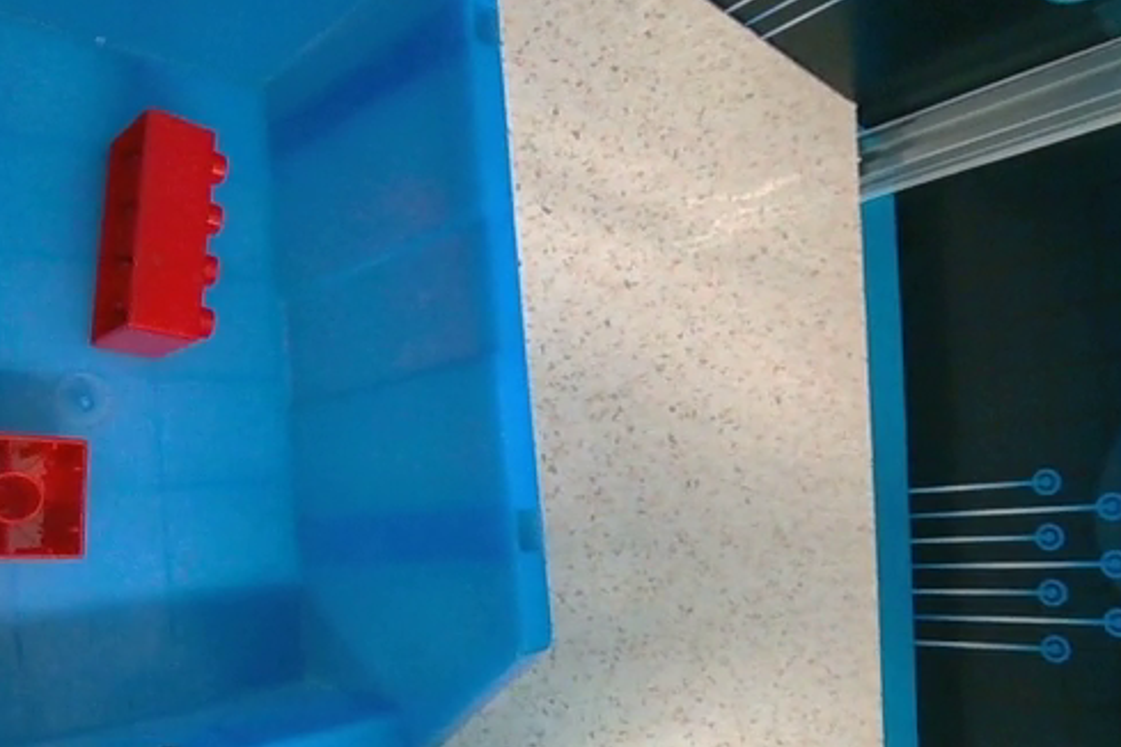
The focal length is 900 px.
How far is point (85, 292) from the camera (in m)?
0.261
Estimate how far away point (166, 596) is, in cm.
27.1
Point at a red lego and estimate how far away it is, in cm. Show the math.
Pixel: (154, 276)
Edge pixels: (150, 356), (174, 117)
Size in the image = sqrt((174 - 150)**2 + (356 - 117)**2) = 240 px
True size ~ 6.9 cm
Depth = focal length * true size / size in the image = 900 * 6.9 / 240 = 25.9 cm
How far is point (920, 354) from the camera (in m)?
0.668
